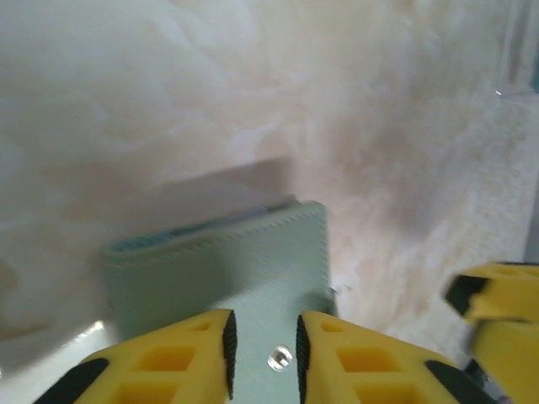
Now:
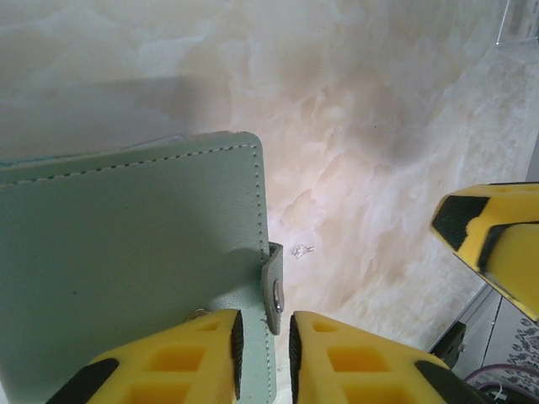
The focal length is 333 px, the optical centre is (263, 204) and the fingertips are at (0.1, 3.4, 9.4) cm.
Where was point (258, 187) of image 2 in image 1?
[323, 243]
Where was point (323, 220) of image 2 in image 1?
[361, 263]
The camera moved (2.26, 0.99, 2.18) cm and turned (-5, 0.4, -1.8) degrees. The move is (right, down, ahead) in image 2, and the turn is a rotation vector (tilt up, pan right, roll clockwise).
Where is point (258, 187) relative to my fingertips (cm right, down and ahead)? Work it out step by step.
In image 1: (323, 243)
Lens distortion: small
With the camera's turn undone = (323, 243) rotated by (5, -0.4, 1.8) degrees = (319, 216)
Shift in x = 319 - 258 = 61 px
Pixels from centre = 319 - 263 = 56 px
Depth = (focal length * move right - pixels from centre * move ahead) / shift = (333 * 2.26 - 56 * 2.18) / 61 = (752.58 - 122.08) / 61 = 630.5 / 61 = 10.3 cm
Right of the camera = (x - centre x) * depth / focal length = (258 - 263) * 10.3 / 333 = -0.2 cm
Down from the camera = (y - centre y) * depth / focal length = (187 - 204) * 10.3 / 333 = -0.5 cm
From the fingertips = (right, down, depth) - fingertips = (-0.2, -0.5, 10.3) - (0.1, 3.4, 9.4) = (-0.3, -3.9, 0.9) cm
Is that point where the fingertips would close? no
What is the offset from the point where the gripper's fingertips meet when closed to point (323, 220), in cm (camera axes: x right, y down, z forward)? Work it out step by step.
In image 1: (361, 263)
Lens distortion: small
With the camera's turn undone = (361, 263) rotated by (5, -0.4, 1.8) degrees = (356, 236)
Shift in x = 356 - 323 = 33 px
Pixels from centre = 356 - 263 = 93 px
Depth = (focal length * move right - pixels from centre * move ahead) / shift = (333 * 2.26 - 93 * 2.18) / 33 = (752.58 - 202.74) / 33 = 549.84 / 33 = 16.7 cm
Right of the camera = (x - centre x) * depth / focal length = (323 - 263) * 16.7 / 333 = 3.0 cm
Down from the camera = (y - centre y) * depth / focal length = (220 - 204) * 16.7 / 333 = 0.8 cm
From the fingertips = (right, down, depth) - fingertips = (3.0, 0.8, 16.7) - (0.1, 3.4, 9.4) = (2.9, -2.6, 7.3) cm
Is that point where the fingertips would close? no
